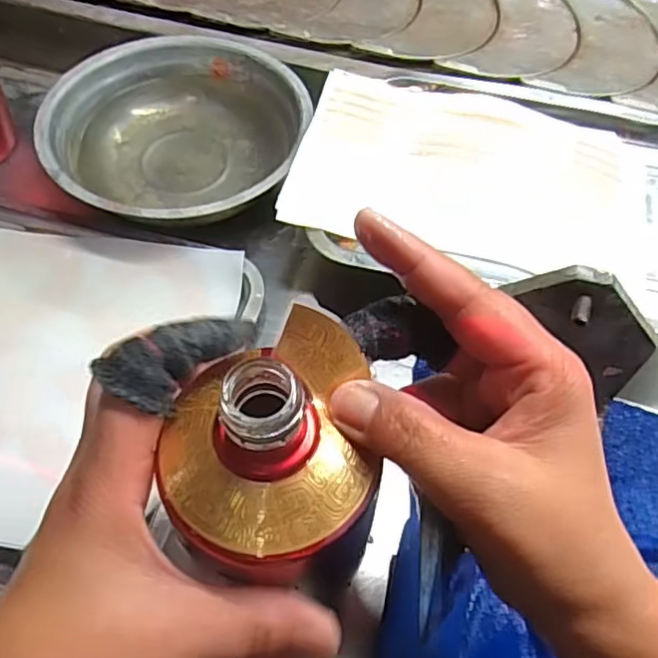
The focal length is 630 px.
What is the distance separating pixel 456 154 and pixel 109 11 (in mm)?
352

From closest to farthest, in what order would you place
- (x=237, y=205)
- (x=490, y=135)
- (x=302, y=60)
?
(x=237, y=205)
(x=490, y=135)
(x=302, y=60)

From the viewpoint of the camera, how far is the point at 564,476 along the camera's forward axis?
0.20m

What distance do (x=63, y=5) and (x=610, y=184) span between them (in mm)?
503

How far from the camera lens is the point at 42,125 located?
46.9cm

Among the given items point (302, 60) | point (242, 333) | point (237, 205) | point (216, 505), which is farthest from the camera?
point (302, 60)

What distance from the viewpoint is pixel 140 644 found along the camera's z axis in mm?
197

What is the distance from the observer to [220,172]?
513mm

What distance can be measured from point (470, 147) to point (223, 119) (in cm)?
21.0

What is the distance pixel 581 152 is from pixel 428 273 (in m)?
0.34

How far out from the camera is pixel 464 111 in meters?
0.50

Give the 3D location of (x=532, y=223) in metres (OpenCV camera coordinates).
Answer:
(0.145, -0.075, 0.449)

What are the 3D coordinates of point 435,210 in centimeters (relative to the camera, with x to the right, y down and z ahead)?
(7.6, -8.4, 45.0)

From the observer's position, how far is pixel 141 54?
1.722 ft

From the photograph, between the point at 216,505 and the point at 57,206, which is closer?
the point at 216,505

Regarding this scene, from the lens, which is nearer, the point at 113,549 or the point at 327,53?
the point at 113,549

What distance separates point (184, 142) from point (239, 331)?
1.158 ft

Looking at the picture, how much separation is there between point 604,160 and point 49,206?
1.394 ft

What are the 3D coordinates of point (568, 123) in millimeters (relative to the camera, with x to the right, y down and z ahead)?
(187, -160, 491)

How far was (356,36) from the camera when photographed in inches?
22.71

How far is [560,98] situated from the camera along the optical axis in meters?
0.50

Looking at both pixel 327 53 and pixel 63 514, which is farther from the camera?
pixel 327 53

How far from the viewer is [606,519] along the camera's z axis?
199mm
